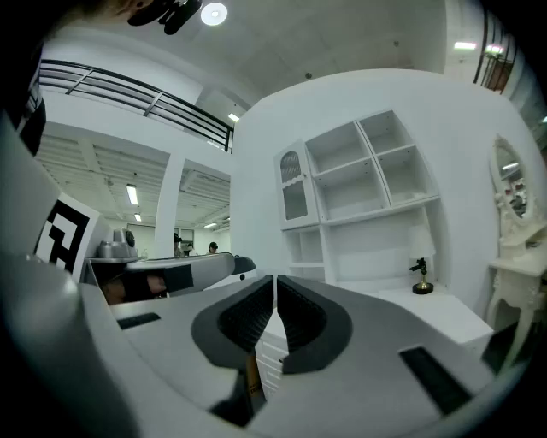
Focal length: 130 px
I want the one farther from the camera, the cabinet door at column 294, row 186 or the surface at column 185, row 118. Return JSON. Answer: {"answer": "surface at column 185, row 118"}
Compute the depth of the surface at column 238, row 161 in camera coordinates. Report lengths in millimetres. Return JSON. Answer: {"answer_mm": 1979}
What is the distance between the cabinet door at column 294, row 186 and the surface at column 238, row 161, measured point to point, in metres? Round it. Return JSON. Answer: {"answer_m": 1.48}
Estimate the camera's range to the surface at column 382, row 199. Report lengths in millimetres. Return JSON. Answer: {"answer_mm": 625}
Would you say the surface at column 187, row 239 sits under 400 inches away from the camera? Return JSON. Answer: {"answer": true}
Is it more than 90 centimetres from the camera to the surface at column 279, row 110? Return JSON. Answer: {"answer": true}
